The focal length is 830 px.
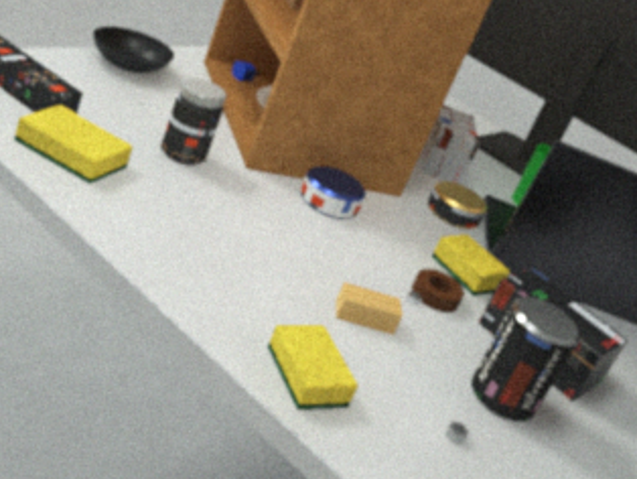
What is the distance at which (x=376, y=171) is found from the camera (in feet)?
3.912

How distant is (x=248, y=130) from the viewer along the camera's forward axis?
1.202 metres

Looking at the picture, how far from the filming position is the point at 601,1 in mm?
1417

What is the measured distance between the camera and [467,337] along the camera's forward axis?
970mm

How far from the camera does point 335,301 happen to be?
3.068ft

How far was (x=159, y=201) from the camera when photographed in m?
0.981

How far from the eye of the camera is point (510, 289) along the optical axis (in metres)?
0.968

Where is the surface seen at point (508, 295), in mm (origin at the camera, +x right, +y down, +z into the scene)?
(222, 65, 971)

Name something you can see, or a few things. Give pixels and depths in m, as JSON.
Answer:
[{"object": "bowl", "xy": [132, 47], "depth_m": 1.316}, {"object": "block", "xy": [368, 309], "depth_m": 0.904}, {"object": "sponge", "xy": [311, 366], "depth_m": 0.779}]

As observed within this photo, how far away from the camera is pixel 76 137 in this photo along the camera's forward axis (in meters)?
0.974
